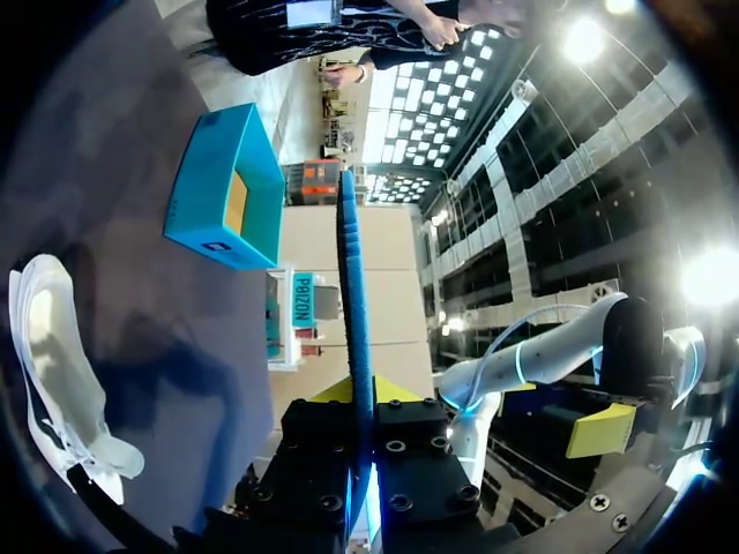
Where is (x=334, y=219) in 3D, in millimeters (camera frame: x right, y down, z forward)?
(-384, -730, 2750)

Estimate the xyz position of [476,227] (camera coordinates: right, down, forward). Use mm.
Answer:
(3727, -1881, 7637)

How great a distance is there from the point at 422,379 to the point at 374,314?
779 millimetres

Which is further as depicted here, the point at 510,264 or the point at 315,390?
the point at 510,264

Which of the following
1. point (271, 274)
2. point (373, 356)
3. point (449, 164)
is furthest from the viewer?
point (449, 164)

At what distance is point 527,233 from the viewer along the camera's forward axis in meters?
5.615

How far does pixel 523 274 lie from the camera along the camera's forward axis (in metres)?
5.568

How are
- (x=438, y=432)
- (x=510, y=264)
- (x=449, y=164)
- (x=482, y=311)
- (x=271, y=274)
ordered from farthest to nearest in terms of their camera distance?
(x=449, y=164), (x=482, y=311), (x=510, y=264), (x=271, y=274), (x=438, y=432)

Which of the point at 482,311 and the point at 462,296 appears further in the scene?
the point at 462,296

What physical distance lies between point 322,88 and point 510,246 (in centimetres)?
766.6

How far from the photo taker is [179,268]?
1.261ft

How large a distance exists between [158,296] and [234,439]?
47.5 centimetres

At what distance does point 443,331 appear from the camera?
27.902 ft

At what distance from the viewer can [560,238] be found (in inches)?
179.80

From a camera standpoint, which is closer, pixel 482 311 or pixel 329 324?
pixel 329 324

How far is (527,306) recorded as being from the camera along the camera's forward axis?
17.768ft

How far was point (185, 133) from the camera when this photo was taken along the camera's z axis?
0.324 meters

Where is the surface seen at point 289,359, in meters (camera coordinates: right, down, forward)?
(-0.565, 0.554, 1.642)

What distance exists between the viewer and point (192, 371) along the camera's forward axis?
0.400 meters

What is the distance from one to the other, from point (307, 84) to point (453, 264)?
7480 mm

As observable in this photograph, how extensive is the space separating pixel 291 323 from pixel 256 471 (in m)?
1.694

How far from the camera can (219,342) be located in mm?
547

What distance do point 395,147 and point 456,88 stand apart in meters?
3.440
